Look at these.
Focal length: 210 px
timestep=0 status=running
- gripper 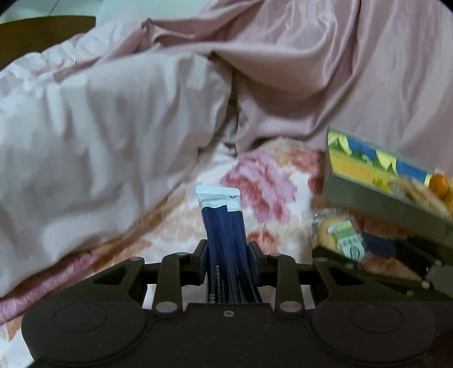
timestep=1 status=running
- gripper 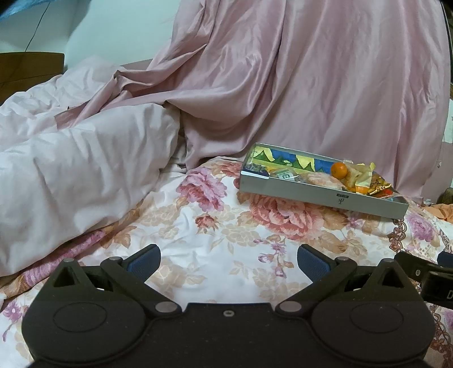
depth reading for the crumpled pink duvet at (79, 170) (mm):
223
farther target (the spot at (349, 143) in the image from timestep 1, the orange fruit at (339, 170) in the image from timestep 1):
spot at (349, 143) in the image from timestep 1
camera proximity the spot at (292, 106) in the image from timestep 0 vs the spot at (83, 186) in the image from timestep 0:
spot at (83, 186) in the image from timestep 0
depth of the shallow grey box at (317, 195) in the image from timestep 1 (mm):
335
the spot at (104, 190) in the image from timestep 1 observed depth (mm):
266
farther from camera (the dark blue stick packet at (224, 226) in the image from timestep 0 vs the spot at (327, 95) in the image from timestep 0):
spot at (327, 95) in the image from timestep 0
